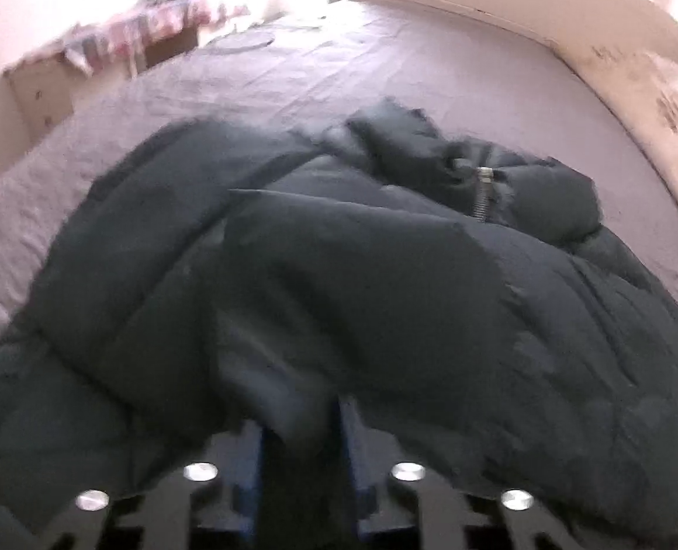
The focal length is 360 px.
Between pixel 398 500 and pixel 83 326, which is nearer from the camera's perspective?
pixel 398 500

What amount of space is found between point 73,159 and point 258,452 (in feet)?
1.397

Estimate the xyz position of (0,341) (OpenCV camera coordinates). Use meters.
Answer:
(-0.209, 0.034, 0.148)

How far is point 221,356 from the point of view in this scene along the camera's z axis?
11.5 cm

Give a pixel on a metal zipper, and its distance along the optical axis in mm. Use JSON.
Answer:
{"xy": [484, 192], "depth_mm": 255}

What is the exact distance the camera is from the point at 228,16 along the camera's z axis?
151.9cm

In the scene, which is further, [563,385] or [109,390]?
[563,385]

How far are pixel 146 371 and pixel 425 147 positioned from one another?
0.240m

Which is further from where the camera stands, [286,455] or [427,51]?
[427,51]

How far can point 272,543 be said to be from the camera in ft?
0.338

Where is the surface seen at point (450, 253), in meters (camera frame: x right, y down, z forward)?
(0.044, -0.009, 0.138)

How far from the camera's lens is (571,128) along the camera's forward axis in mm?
500

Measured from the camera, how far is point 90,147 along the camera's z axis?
13.57 inches

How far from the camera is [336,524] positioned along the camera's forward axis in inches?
4.15

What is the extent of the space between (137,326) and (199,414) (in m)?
0.046

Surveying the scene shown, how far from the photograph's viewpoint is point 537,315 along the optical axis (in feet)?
0.597

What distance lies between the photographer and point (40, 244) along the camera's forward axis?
23.7cm

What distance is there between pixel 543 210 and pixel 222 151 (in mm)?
238
